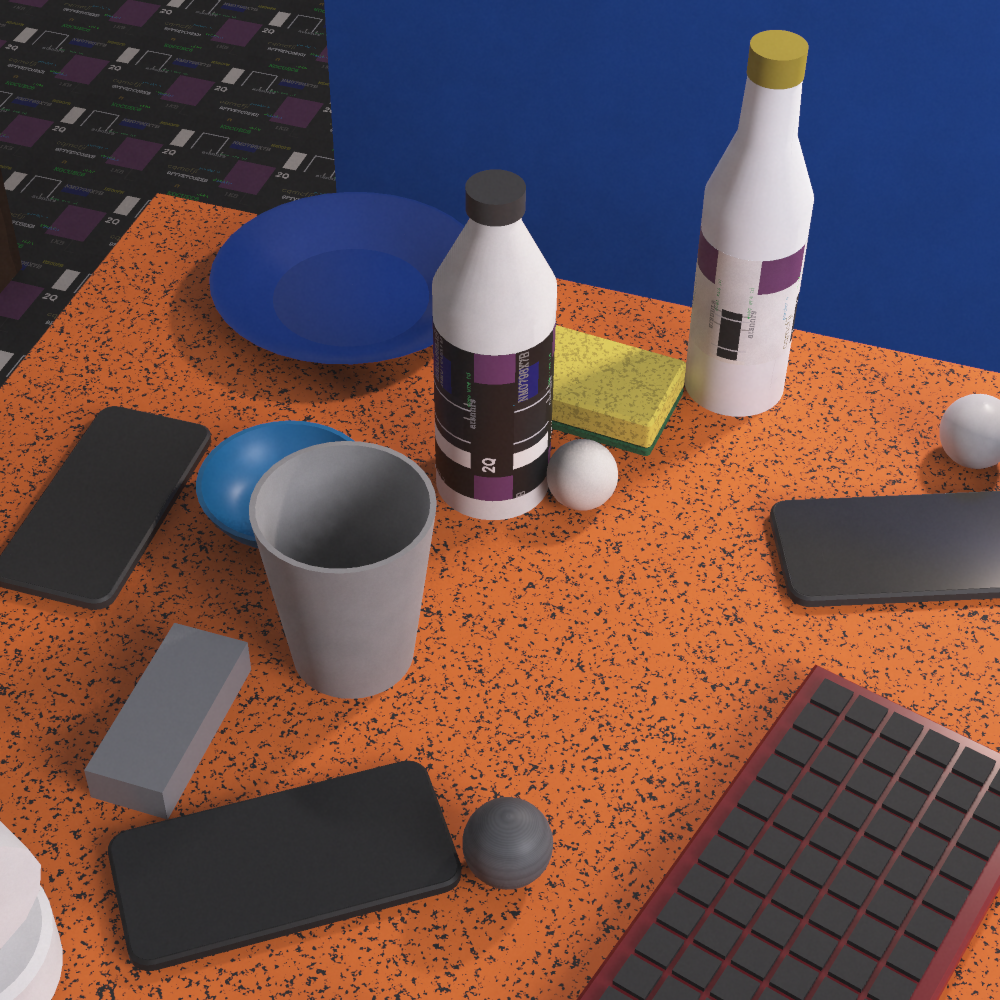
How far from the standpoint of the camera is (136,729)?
34.70 inches

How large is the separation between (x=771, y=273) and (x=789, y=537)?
14.6 cm

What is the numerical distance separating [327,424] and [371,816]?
0.941 ft

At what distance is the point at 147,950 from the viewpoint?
0.81 m

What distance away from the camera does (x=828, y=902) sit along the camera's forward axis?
82.2cm

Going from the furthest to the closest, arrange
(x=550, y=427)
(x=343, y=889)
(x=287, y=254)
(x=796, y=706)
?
(x=287, y=254) → (x=550, y=427) → (x=796, y=706) → (x=343, y=889)

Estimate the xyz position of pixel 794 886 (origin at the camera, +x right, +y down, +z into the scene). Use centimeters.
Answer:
(13.4, 17.6, 82.7)

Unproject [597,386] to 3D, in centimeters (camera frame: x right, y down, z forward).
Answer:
(5.7, -6.6, 105.7)

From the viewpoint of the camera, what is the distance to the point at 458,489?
1007 mm

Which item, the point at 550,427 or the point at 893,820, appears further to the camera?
the point at 550,427

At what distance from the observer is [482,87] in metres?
1.48

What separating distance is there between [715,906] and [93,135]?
1921mm

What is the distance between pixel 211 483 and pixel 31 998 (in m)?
0.32

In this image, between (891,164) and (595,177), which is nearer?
(891,164)

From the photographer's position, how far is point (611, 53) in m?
1.42

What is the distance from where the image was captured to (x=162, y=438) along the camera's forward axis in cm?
104.8

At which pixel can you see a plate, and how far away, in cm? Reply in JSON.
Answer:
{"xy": [335, 277], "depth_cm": 116.2}

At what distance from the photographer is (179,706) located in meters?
0.89
